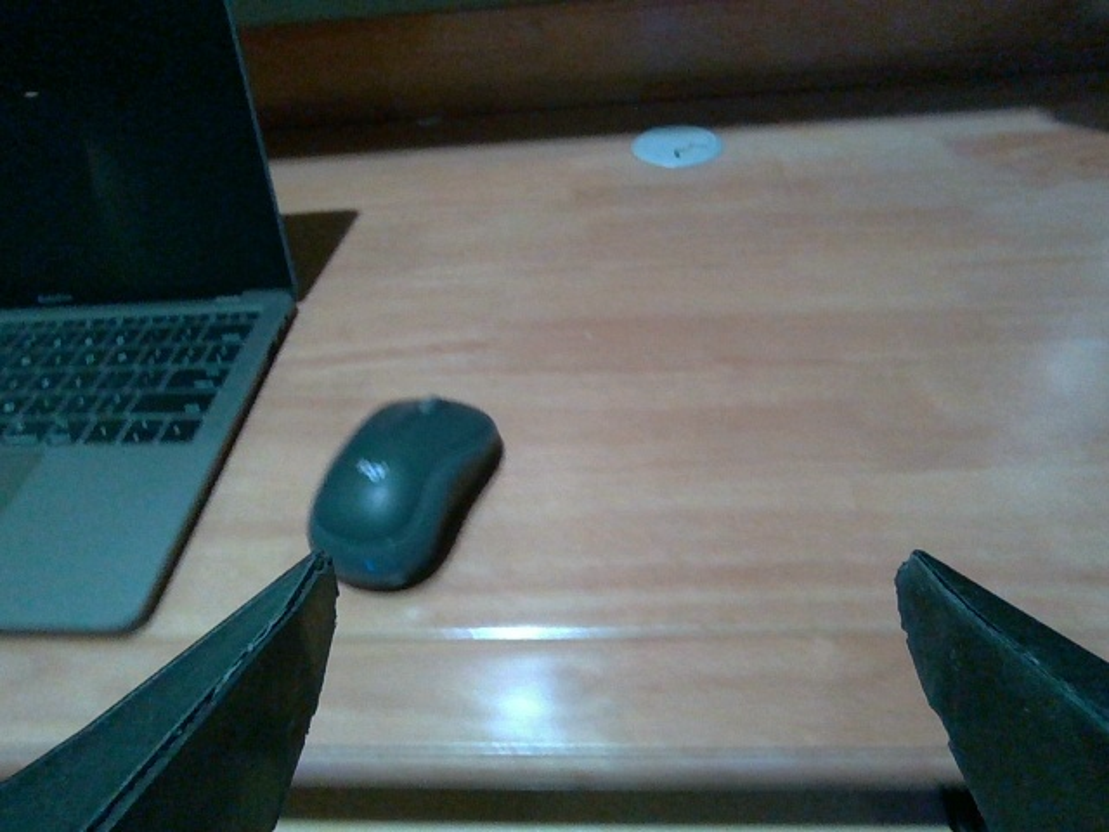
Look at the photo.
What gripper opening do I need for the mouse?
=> To fit around the mouse, the fingers should spread 2.3 in.
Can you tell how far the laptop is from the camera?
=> The laptop sits 13.7 in from the camera.
